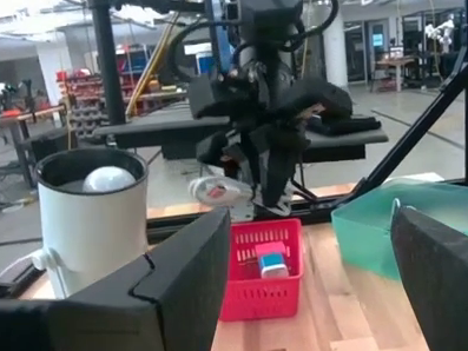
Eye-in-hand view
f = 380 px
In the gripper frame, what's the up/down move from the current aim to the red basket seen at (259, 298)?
0.226 m down.
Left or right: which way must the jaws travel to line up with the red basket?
Left.
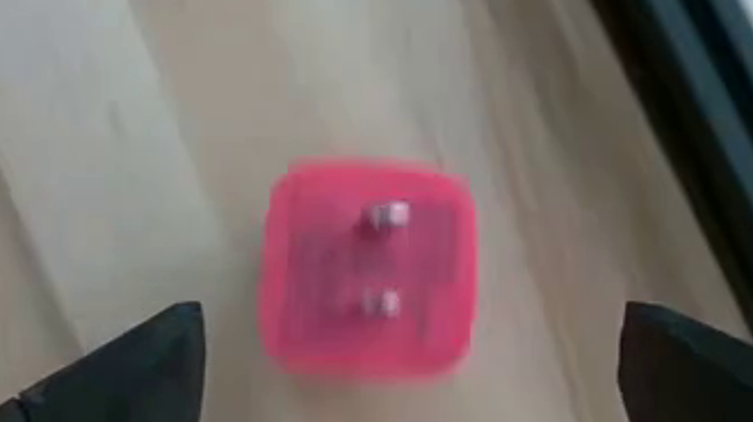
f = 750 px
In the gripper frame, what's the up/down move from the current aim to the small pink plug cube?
0.004 m up.
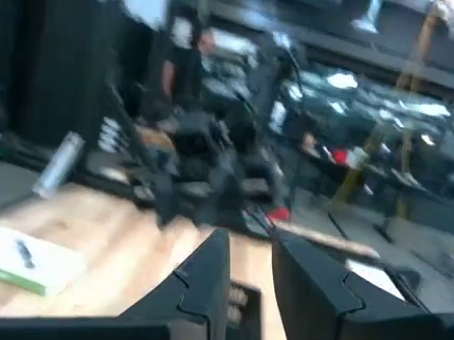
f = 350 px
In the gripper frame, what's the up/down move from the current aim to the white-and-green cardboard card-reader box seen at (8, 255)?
0.168 m down.
